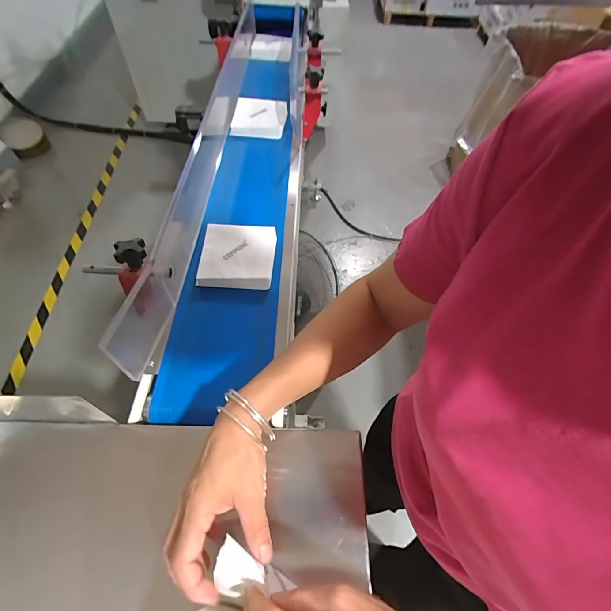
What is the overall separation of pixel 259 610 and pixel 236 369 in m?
0.298

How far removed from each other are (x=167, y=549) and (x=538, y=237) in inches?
13.89

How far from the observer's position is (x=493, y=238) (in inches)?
8.34

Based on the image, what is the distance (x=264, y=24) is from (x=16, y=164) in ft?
5.278

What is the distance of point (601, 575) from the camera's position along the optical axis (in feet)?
0.541

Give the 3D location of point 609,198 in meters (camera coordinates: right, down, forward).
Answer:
(0.142, -0.050, 0.165)

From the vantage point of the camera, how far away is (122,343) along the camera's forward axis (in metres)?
0.439

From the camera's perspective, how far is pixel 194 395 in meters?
0.477

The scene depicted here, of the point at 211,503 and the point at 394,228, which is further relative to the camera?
the point at 394,228

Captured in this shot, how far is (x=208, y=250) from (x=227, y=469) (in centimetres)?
37.9

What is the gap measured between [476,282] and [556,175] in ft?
0.225

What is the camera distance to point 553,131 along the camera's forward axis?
18.3 centimetres

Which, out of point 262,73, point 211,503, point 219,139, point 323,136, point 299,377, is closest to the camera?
point 211,503

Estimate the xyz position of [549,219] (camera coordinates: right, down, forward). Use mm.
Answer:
(128, -45, 186)

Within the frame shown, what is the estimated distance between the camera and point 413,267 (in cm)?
31.9

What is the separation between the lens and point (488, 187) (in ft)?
0.720

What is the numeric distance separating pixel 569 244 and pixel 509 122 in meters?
0.084

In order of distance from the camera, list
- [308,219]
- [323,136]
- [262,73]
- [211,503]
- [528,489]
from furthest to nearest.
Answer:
[323,136] → [308,219] → [262,73] → [211,503] → [528,489]

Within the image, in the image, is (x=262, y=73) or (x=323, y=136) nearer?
(x=262, y=73)

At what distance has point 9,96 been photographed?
2.062 meters

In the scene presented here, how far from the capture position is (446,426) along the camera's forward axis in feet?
0.752

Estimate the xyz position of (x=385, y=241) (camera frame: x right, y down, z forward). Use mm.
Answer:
(410, -327, 1811)

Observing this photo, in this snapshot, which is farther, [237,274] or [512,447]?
[237,274]
